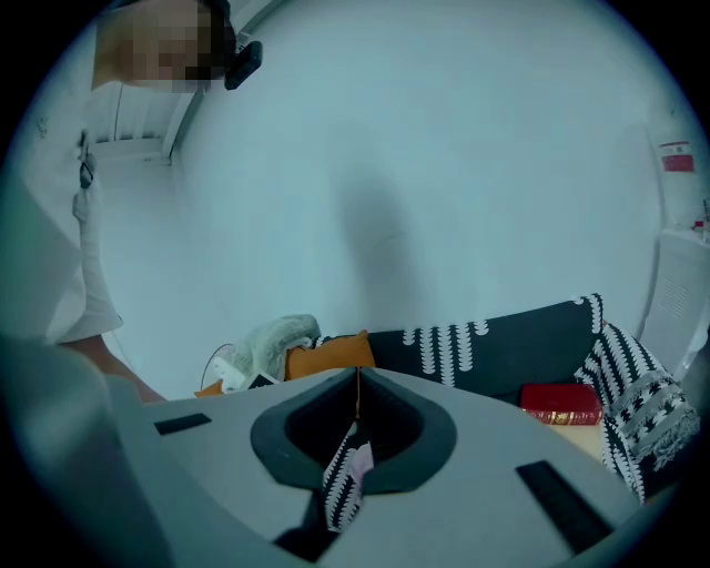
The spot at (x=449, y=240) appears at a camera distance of 48 cm.
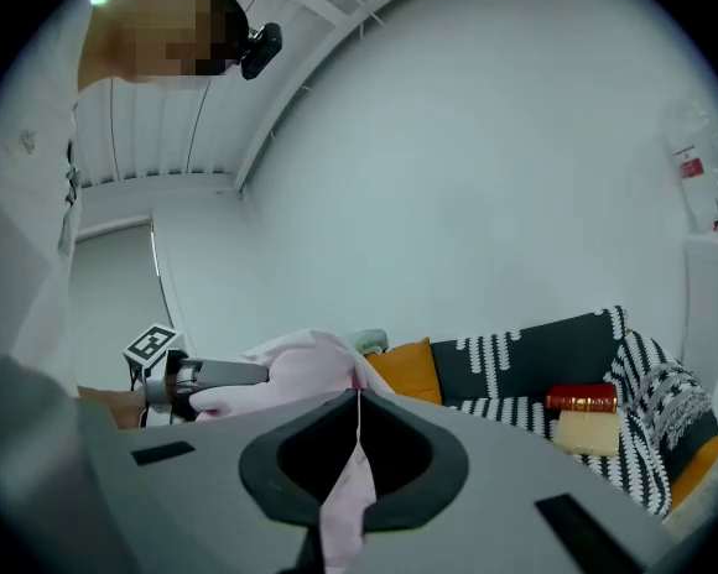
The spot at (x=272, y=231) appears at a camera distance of 174 cm.
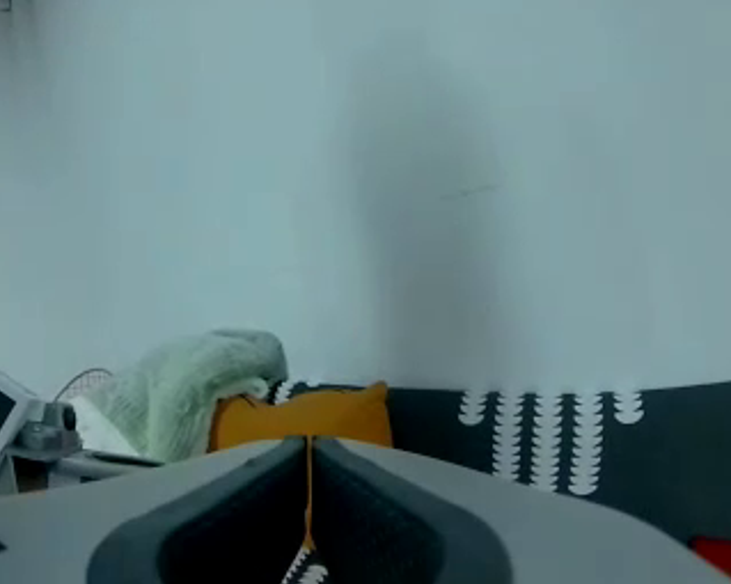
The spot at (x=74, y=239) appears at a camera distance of 115 cm.
